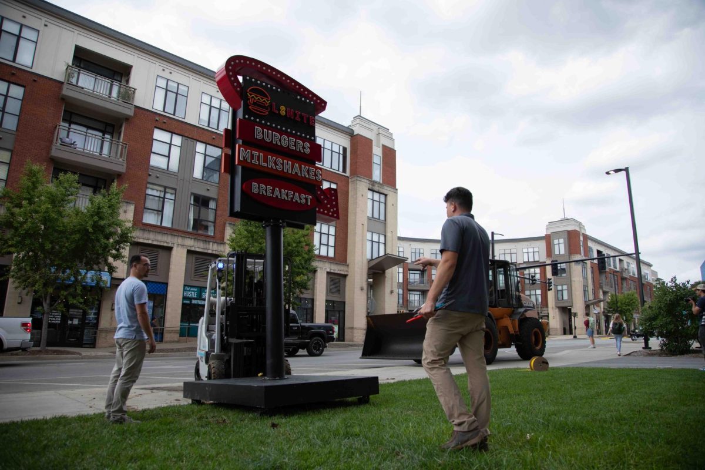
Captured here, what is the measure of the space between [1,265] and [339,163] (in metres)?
24.4

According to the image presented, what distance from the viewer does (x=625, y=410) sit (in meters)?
4.84

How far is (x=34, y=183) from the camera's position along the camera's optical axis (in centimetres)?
1962

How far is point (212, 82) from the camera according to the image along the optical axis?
3212 cm

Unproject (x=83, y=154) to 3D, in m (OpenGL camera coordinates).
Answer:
(-14.14, 4.21, -24.58)

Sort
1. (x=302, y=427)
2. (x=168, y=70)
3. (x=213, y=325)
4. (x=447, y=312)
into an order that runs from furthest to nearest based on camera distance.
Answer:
1. (x=168, y=70)
2. (x=213, y=325)
3. (x=302, y=427)
4. (x=447, y=312)

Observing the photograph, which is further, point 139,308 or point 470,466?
point 139,308

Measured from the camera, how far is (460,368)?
39.2 ft

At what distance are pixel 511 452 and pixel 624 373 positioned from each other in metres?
7.23

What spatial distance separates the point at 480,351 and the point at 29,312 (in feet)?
81.3

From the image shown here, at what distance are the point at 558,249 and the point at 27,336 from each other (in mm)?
73141

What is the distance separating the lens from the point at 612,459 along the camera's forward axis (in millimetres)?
3072

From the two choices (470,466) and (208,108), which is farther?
(208,108)

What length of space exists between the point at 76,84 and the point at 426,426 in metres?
27.7

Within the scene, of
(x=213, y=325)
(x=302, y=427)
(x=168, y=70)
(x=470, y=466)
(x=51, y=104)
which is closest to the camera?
(x=470, y=466)

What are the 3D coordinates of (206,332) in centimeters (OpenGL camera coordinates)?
(-267, -179, -857)

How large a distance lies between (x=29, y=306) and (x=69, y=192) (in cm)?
641

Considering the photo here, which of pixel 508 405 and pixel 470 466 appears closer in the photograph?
pixel 470 466

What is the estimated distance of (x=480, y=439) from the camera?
3.43 meters

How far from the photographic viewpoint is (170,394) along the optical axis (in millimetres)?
7711

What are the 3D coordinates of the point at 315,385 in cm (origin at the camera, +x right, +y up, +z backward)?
(-44, -179, -556)

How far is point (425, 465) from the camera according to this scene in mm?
3121

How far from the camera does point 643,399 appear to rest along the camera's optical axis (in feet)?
18.3
